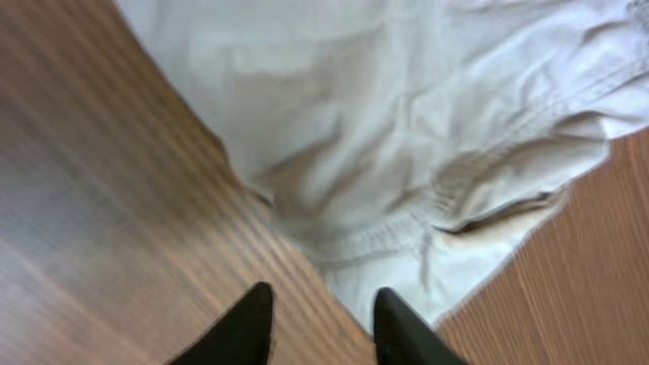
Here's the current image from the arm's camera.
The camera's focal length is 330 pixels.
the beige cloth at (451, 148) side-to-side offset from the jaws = 6.6 centimeters right
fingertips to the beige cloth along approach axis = 9.1 centimeters
